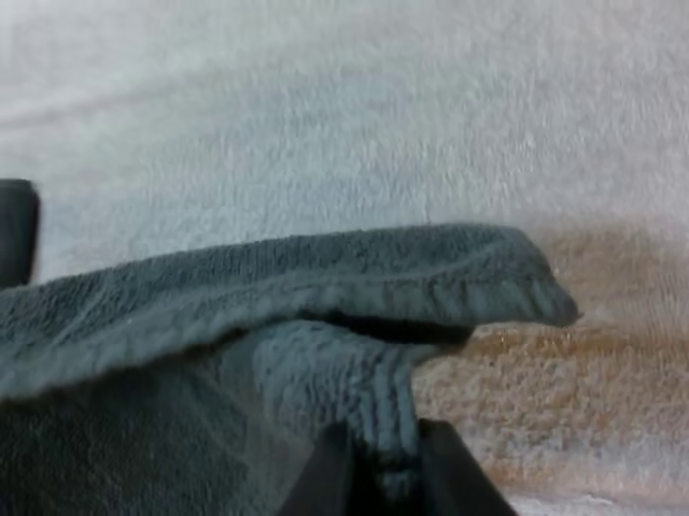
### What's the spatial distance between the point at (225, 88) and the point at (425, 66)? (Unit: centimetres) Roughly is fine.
13 centimetres

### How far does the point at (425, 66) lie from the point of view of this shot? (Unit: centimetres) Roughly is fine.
35 centimetres

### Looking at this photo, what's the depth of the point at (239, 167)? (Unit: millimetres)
394 millimetres

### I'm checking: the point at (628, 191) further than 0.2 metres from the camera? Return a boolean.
true

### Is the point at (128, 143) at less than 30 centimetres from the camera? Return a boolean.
false

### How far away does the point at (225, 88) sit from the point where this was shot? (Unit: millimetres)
412 millimetres

